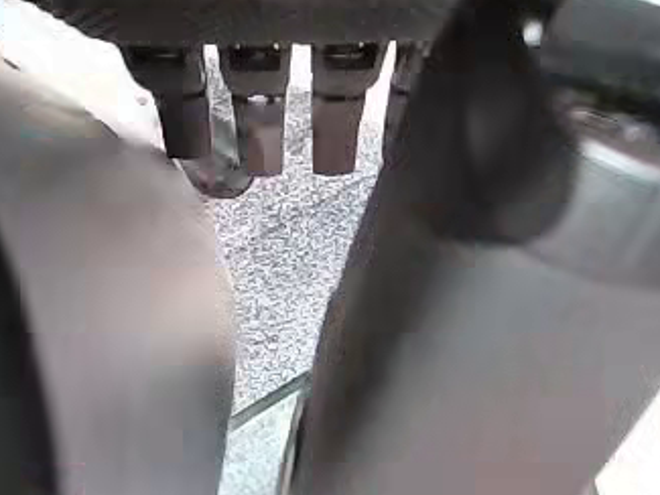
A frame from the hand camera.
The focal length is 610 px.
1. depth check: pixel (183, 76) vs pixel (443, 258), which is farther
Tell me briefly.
Pixel (183, 76).
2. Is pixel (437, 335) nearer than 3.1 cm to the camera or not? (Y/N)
N.
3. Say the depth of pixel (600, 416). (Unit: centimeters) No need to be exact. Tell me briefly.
7 cm, roughly.
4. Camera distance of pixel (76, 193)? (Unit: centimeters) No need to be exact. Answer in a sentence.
Its depth is about 8 cm.
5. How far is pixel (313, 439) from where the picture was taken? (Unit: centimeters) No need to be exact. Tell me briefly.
Around 9 cm.
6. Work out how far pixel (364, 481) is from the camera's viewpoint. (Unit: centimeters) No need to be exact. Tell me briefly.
9 cm, roughly.
